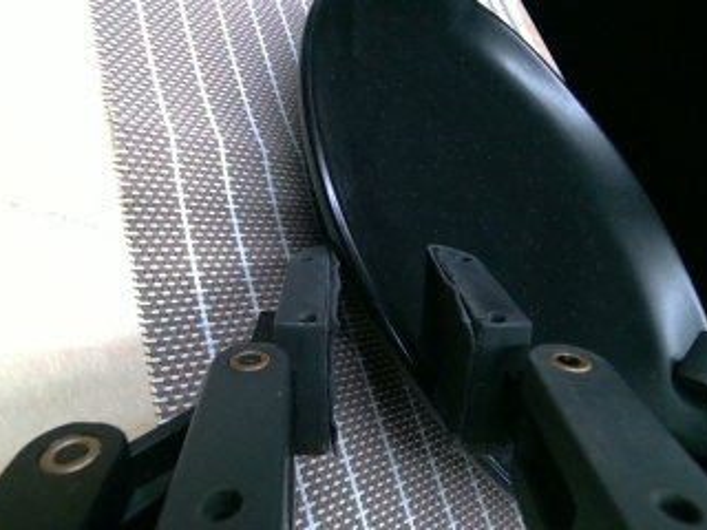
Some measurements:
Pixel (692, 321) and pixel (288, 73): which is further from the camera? Pixel (692, 321).
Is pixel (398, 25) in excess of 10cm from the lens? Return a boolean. True
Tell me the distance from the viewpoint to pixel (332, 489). 10.3cm.
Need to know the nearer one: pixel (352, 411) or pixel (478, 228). Pixel (352, 411).
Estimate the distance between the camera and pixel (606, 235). 23.0cm.
